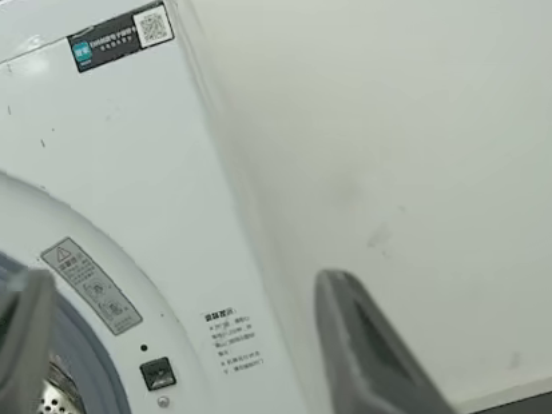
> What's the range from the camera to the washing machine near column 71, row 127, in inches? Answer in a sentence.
Its depth is about 16.6 inches.
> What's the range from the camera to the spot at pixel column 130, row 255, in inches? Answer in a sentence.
Its depth is about 17.2 inches.
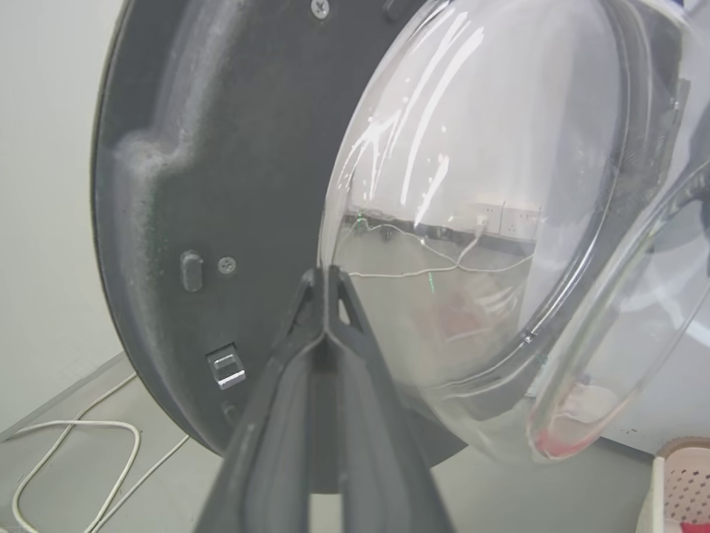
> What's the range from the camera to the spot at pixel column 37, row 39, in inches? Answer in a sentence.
Its depth is about 21.6 inches.
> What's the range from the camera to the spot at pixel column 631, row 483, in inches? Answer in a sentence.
Its depth is about 21.9 inches.
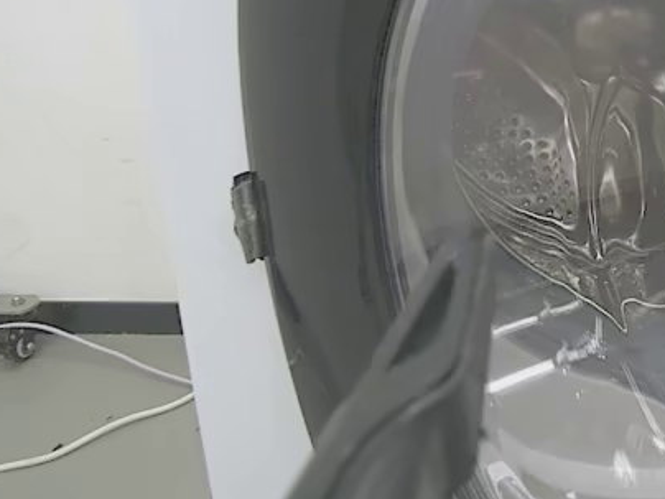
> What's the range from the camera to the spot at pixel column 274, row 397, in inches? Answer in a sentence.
Its depth is about 21.6 inches.
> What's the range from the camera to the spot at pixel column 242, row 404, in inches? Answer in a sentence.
Its depth is about 22.0 inches.
